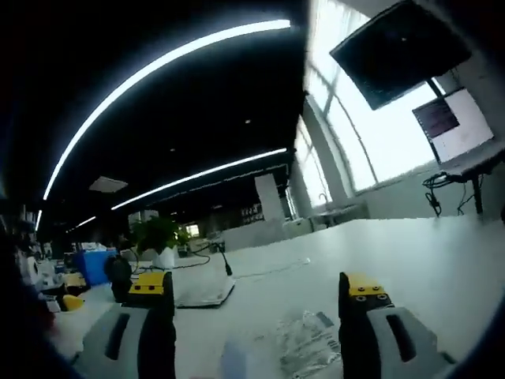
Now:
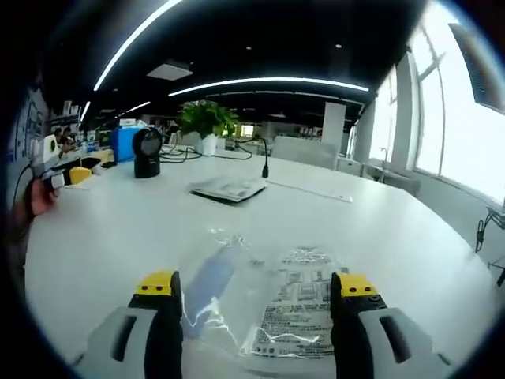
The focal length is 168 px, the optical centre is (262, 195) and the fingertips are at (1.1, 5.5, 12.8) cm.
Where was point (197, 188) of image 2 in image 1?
[181, 302]
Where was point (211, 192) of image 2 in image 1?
[194, 302]
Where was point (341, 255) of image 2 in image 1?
[326, 307]
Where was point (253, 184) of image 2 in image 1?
[224, 284]
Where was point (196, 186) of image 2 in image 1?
[179, 301]
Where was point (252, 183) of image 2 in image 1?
[223, 284]
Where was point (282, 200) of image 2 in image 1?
[255, 287]
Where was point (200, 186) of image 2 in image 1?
[182, 300]
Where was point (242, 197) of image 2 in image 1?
[222, 299]
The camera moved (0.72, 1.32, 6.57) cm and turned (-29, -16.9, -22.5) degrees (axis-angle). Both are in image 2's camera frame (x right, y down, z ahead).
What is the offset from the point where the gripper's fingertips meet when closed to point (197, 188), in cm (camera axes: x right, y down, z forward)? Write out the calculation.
Same point in image 1: (181, 302)
Lens distortion: too large to triangulate
Depth ~ 32.6 cm
Right of the camera ~ -13.3 cm
Down from the camera ~ -1.4 cm
Offset = (right, down, depth) - fingertips = (-13.3, -1.4, 32.6) - (1.1, 5.5, 12.8) = (-14.4, -6.9, 19.8) cm
If I closed now, would that point be between the fingertips? no
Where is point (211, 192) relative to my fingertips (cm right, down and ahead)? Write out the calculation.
Same point in image 1: (194, 302)
Lens distortion: too large to triangulate
Depth ~ 30.8 cm
Right of the camera ~ -9.8 cm
Down from the camera ~ -0.6 cm
Offset = (right, down, depth) - fingertips = (-9.8, -0.6, 30.8) - (1.1, 5.5, 12.8) = (-10.9, -6.1, 18.0) cm
If I closed now, would that point be between the fingertips? no
